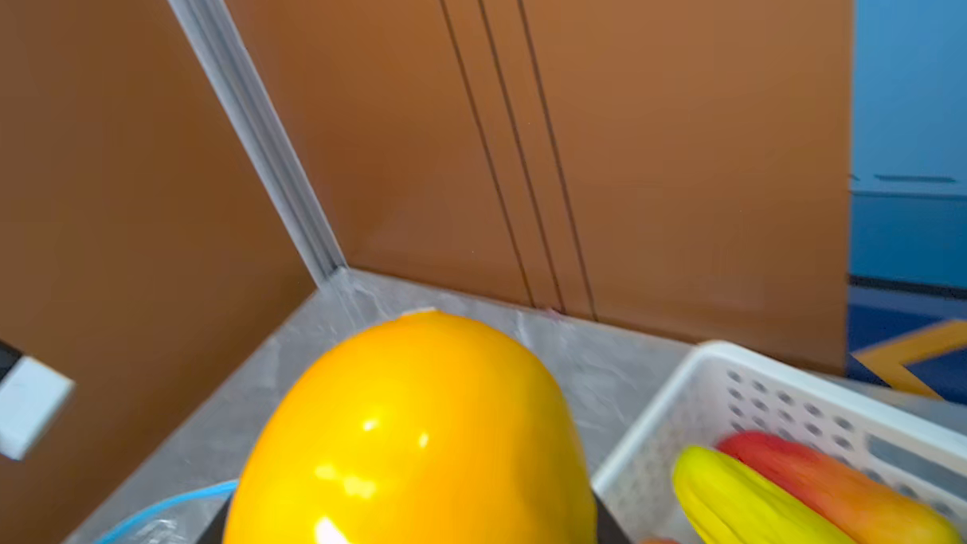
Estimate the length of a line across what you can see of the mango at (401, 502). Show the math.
True span ≈ 5.2 cm
Edges: (232, 502), (594, 502)
Apparent span = 594 - 232 = 362 px
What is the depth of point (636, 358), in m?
0.491
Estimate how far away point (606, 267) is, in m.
0.504
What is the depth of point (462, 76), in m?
0.486
